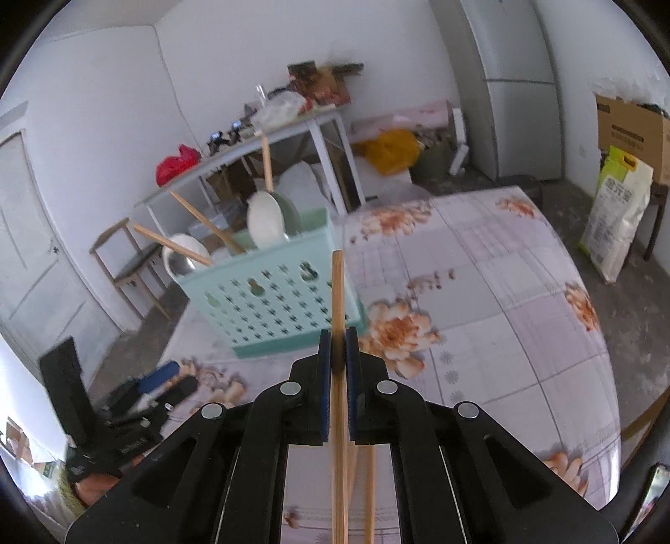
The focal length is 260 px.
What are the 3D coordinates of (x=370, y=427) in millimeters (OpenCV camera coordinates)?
(8, 44, 66)

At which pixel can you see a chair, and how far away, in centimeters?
[126, 260], 147.9 centimeters

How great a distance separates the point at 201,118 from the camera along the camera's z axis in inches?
76.22

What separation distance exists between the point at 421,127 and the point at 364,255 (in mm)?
1681

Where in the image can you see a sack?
[620, 209]

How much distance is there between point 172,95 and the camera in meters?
1.75

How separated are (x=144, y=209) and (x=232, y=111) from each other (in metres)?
1.19

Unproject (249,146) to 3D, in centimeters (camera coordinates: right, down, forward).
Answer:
(-38.8, -54.4, 92.9)

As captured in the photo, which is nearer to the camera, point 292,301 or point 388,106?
point 292,301

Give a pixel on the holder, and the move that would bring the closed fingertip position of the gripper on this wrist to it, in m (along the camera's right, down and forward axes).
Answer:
(277, 301), offset (-0.073, -0.009, 0.146)

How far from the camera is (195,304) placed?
0.897 ft

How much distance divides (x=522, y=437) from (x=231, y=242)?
0.37 meters

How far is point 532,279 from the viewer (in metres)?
0.28

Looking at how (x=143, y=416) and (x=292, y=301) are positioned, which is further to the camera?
(x=292, y=301)

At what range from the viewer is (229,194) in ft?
6.07

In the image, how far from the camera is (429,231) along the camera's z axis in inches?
17.39

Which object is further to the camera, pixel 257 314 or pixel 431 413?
pixel 257 314

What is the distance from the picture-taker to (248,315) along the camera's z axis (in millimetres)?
287

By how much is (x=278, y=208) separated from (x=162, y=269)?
86.08 inches

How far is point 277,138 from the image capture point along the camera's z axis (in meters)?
0.90
